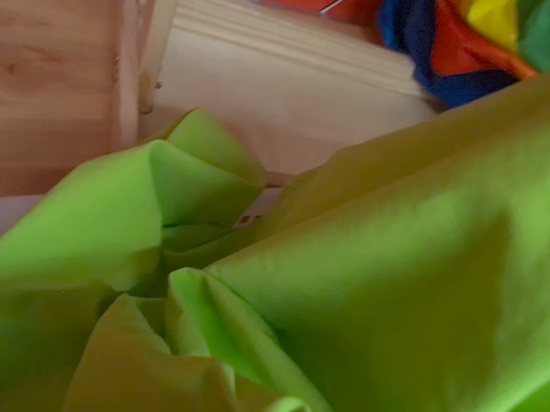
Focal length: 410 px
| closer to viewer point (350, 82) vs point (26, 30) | point (26, 30) |
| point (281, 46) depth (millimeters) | 528 |
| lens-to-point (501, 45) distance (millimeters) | 495 |
